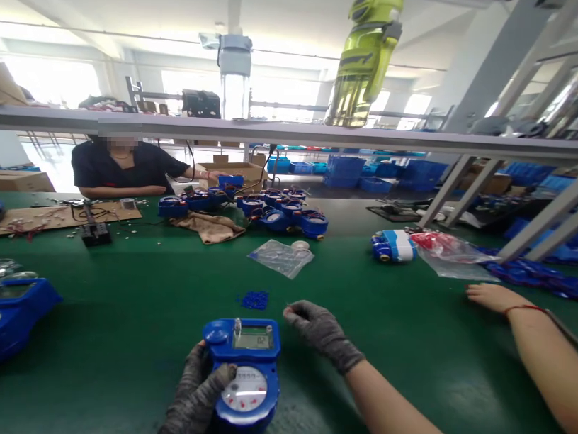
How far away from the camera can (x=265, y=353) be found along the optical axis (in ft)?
0.944

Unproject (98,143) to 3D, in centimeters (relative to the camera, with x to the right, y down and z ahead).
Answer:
(-93.5, -47.7, 97.7)

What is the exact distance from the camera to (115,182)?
3.546ft

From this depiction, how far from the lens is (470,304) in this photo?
65.3 cm

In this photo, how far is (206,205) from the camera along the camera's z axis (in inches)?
38.99

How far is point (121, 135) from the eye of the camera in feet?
3.318

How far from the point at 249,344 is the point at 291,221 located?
1.937 feet

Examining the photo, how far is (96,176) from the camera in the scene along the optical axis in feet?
3.329

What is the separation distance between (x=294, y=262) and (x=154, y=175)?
1.084 meters

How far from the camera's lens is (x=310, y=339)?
33.3 centimetres

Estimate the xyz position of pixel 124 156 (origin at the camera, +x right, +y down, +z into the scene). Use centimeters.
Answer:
(-86.9, -42.2, 106.6)

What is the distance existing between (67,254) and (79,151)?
75.2 cm

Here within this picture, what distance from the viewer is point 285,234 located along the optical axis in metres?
0.859

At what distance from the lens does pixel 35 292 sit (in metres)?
0.323

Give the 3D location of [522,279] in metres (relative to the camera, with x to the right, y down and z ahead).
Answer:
(0.727, 0.265, 0.795)

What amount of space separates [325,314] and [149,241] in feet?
2.175
